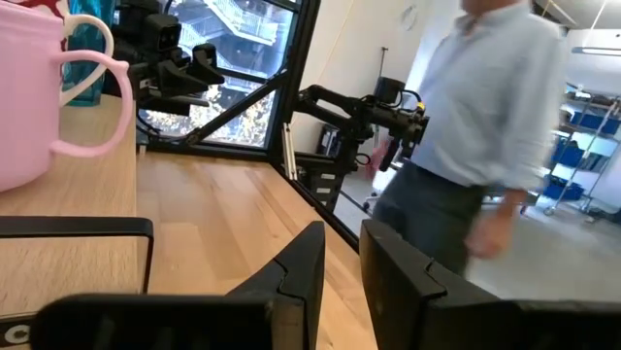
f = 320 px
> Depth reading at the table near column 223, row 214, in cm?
About 51.7 cm from the camera.
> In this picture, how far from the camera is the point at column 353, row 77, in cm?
About 381.9 cm.
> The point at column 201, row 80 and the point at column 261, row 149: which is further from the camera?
The point at column 261, row 149 is more distant.
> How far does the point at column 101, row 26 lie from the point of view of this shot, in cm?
Close to 25.8 cm.
